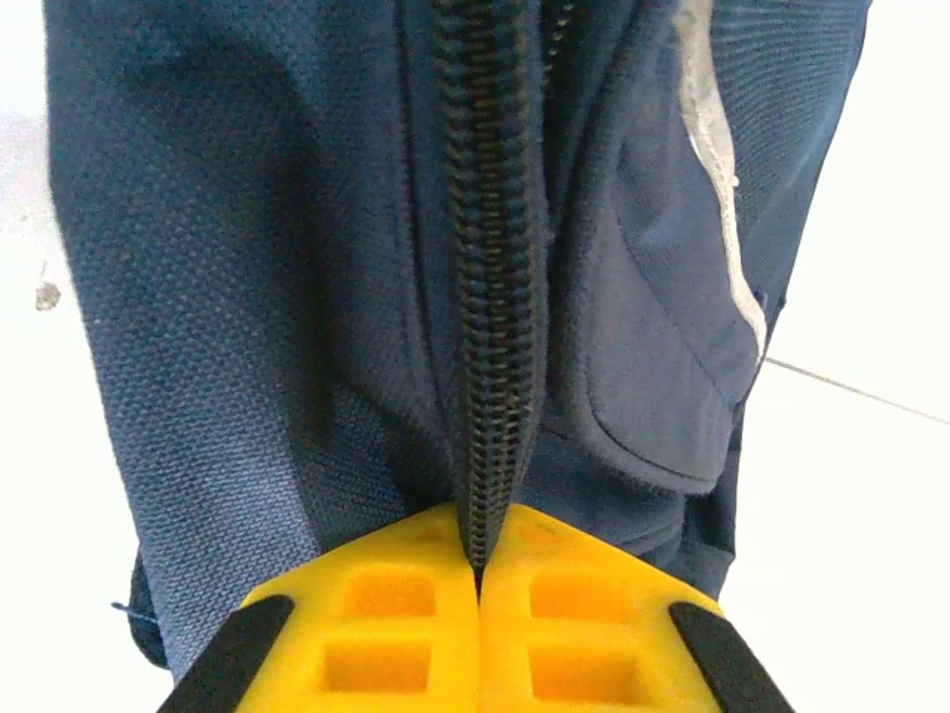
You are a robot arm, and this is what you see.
To get the black zipper teeth at (493, 297) over to the bag fabric at (223, 268), would it have to go right or left in the image?
Left
In the camera frame, which vertical direction should the end effector take to avoid the bag fabric at (223, 268): down or up?
Down
